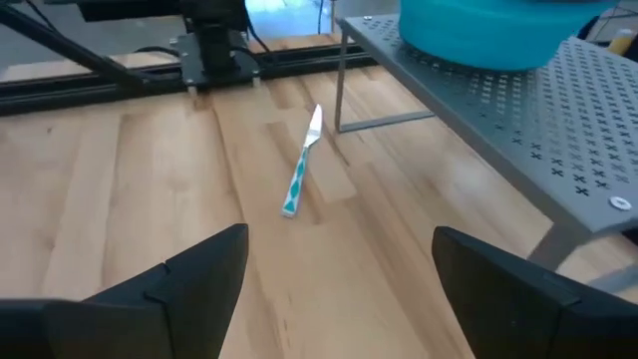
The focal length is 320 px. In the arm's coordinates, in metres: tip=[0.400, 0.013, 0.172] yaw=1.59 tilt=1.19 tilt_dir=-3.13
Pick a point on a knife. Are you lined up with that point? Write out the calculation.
Knife: at (313, 134)
Spot straight below the gripper: below the picture
Error right in the picture ≈ -0.013 m
Error up in the picture ≈ 0.316 m
Picture right, in the arm's axes = (cos(yaw), sin(yaw)) = (cos(1.59), sin(1.59)) = (-0.019, 1.000)
Picture up, in the arm's axes = (-sin(yaw), cos(yaw)) = (-1.000, -0.019)
Move = error right × picture right + error up × picture up = -0.013 × (-0.019, 1.000) + 0.316 × (-1.000, -0.019) = (-0.316, -0.019) m
Goal = tip + move = (0.400, 0.013) + (-0.316, -0.019) = (0.084, -0.006) m
Distance to move = √((-0.316)² + (-0.019)²) = 0.317 m
Lined up (within 0.02 m)? 0.317 ≥ 0.02, so no
